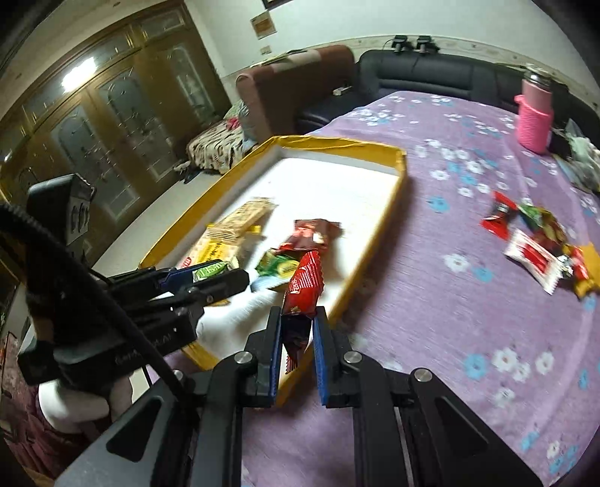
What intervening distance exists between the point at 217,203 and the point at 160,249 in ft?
0.338

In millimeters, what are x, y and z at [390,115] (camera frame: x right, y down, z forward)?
(203, -300, 408)

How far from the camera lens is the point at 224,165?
184.4 centimetres

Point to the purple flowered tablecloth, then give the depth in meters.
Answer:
(450, 300), 0.163 meters

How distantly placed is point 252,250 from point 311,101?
4.604ft

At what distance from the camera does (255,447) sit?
0.415 ft

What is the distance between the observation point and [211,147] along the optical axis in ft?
5.921

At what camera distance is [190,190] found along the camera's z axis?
219.4cm

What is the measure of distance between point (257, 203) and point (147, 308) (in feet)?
0.685

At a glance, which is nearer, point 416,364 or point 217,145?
point 416,364

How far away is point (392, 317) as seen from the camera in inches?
6.76

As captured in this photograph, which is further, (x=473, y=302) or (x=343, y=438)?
(x=473, y=302)

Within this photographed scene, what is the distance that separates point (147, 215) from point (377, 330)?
276.4 centimetres

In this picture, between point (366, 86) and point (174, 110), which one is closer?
point (366, 86)

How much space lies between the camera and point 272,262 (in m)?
0.194

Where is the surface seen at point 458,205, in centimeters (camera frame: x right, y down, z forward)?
(19.0, -5.8, 22.0)

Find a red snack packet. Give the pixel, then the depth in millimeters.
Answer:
(303, 287), 112 millimeters

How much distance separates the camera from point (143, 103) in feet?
5.921

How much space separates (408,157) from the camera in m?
0.295
